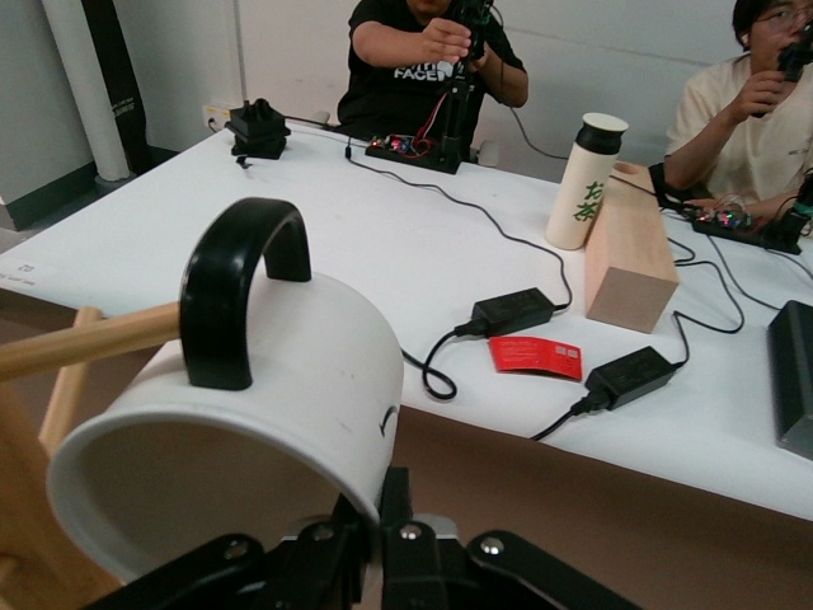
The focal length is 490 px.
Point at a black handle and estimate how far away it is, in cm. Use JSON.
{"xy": [236, 287], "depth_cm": 10.2}
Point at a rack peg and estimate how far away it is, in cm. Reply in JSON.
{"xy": [89, 339], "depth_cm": 11.6}
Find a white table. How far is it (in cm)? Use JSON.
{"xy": [381, 242], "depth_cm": 78.1}
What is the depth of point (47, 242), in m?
0.676
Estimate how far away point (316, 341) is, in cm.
13.4
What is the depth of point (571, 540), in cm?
43.7
